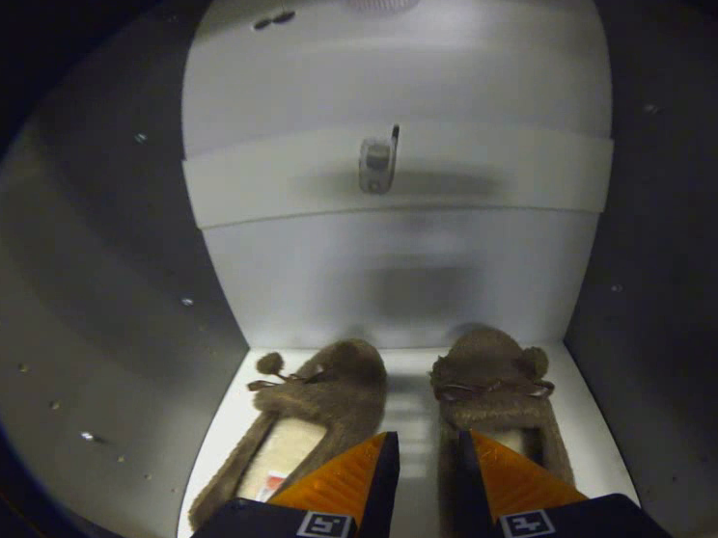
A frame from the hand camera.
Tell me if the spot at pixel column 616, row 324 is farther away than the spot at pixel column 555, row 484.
Yes.
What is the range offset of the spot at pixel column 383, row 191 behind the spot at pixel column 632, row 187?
3.3 inches.
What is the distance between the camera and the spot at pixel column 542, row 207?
8.2 inches.
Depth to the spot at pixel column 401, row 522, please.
5.6 inches.
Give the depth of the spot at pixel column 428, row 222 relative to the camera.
9.2 inches.
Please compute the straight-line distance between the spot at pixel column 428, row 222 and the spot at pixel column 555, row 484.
8.3 inches.
